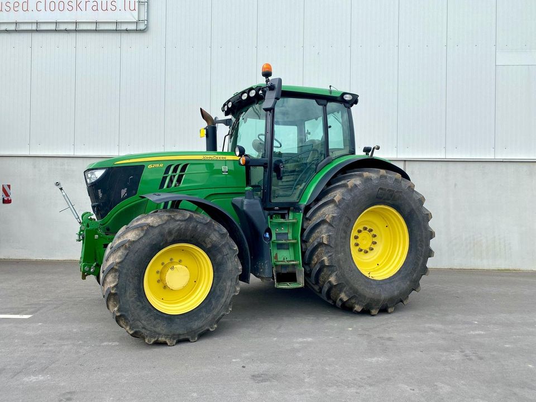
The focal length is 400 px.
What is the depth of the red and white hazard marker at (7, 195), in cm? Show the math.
Edges: (5, 183), (7, 204)
True size across the view ≈ 40.6 cm
Size in pixels = √((7 − 5)² + (204 − 183)²) = 21 px
Distance = focal length × true size / size in pixels = 400 × 40.6 / 21 = 773.3 cm
